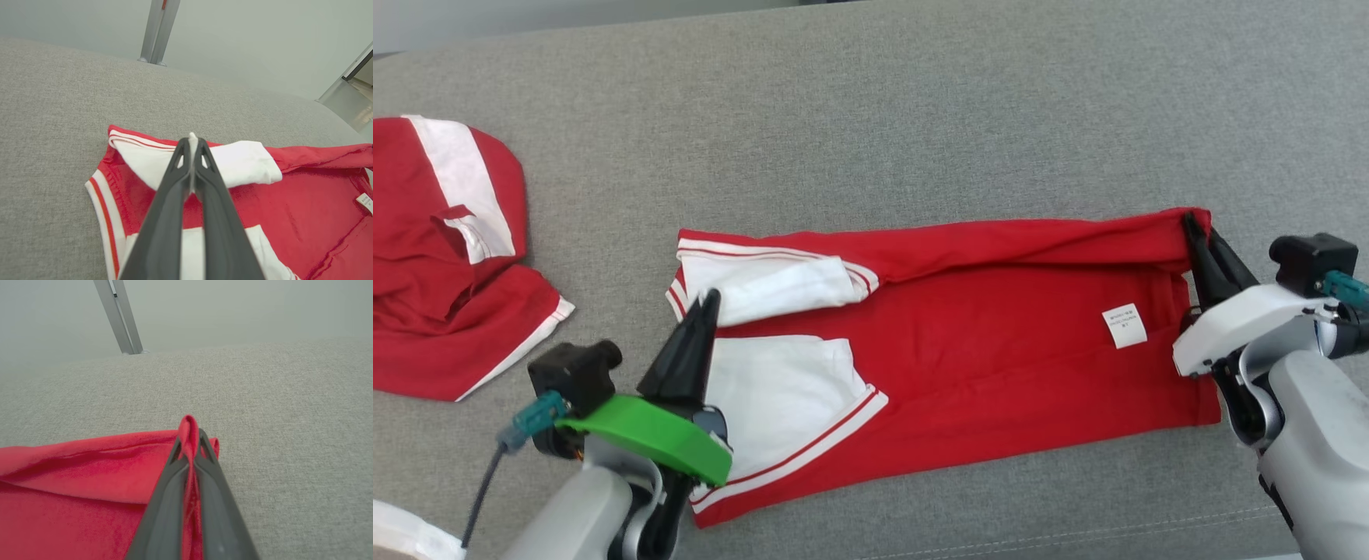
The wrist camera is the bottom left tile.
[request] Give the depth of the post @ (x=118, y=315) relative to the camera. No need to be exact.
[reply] 57 centimetres
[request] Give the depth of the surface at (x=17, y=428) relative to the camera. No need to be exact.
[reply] 22 centimetres
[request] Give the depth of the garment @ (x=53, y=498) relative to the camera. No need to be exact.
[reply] 15 centimetres
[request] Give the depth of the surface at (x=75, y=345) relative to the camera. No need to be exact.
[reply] 64 centimetres
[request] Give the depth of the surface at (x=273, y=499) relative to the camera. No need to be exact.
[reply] 14 centimetres
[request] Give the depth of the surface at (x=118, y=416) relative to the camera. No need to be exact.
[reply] 21 centimetres
